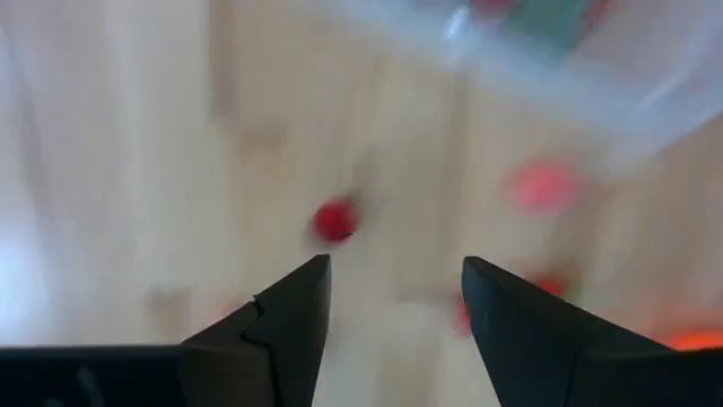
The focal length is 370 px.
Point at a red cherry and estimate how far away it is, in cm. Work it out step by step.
Position in the image: (334, 216)
Endpoints: (329, 200), (339, 241)
Apparent size = sqrt((339 - 329)^2 + (241 - 200)^2) = 42 px
Physical size: about 2.4 cm
Distance = focal length * physical size / apparent size = 370 * 2.4 / 42 = 21.1 cm
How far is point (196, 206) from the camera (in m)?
0.209
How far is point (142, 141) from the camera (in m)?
0.202
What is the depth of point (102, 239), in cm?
21.2
